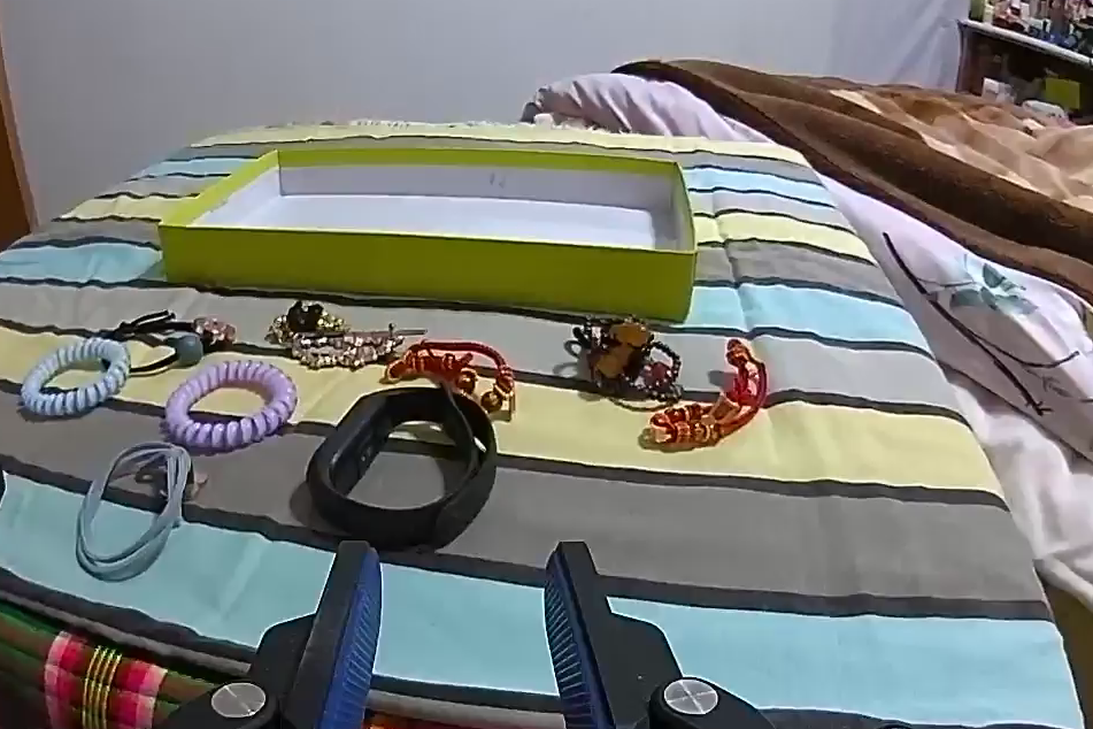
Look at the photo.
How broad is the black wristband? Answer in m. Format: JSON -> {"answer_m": 0.058}
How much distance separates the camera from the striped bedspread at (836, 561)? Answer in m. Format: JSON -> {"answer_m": 0.189}
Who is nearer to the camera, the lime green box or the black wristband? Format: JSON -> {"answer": "black wristband"}
